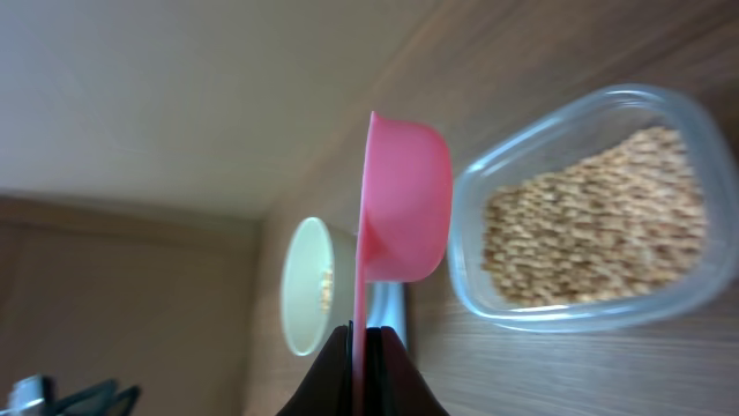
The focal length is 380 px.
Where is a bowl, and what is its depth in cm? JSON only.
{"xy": [594, 123], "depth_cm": 21.1}
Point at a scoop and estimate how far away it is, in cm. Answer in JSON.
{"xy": [407, 177], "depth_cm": 13.8}
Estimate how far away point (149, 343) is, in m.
1.024
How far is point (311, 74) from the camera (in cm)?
60.5
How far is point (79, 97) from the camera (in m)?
0.648
